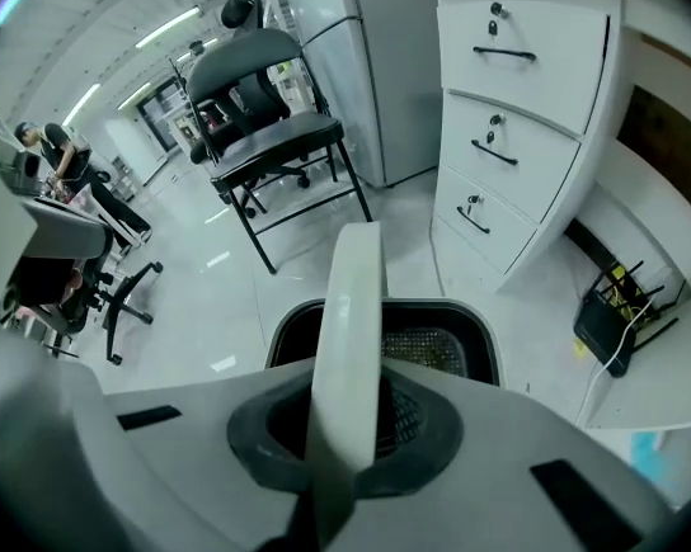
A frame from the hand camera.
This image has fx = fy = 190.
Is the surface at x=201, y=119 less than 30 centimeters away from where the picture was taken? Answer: No.
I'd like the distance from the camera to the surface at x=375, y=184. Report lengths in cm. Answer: 81.1 centimeters.
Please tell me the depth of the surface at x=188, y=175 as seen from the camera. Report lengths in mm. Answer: 2092 millimeters.
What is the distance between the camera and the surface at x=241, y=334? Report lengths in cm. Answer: 63.0 centimeters.
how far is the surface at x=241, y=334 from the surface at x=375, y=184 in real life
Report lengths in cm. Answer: 82.9 centimeters.
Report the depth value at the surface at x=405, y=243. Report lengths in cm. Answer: 67.0 centimeters.
